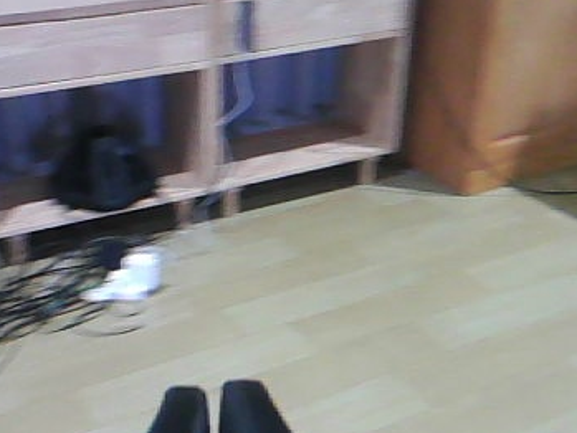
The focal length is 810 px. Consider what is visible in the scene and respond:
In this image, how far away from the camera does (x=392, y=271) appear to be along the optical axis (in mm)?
1988

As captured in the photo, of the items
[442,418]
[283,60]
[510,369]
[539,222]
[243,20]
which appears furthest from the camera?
[283,60]

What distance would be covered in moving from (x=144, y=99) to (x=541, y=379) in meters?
1.248

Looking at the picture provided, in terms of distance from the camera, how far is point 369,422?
148.9cm

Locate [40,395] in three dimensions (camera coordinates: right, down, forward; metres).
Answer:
(-0.475, 0.346, 1.531)

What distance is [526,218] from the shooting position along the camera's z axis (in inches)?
88.69

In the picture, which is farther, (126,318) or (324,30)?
(324,30)

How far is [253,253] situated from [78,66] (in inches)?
24.76

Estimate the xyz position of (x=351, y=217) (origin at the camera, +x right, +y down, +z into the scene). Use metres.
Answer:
(0.171, 0.003, 2.251)

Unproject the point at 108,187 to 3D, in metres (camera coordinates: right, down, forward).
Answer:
(-0.439, -0.071, 1.970)

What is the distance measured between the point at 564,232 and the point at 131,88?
119.6 cm

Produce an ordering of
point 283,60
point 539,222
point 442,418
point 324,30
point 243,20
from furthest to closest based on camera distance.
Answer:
point 283,60 → point 539,222 → point 324,30 → point 243,20 → point 442,418

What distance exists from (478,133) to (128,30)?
1015 millimetres

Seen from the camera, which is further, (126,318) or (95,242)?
(95,242)

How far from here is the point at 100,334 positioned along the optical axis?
1.718 metres

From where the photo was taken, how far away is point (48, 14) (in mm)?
1713

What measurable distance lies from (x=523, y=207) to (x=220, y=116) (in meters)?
0.877

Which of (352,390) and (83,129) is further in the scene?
(83,129)

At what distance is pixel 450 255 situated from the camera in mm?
2062

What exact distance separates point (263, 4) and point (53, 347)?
94.3cm

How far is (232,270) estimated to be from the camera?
1974 millimetres

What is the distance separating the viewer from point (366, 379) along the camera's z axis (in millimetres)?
1603

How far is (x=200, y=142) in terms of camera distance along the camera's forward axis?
2.098 meters
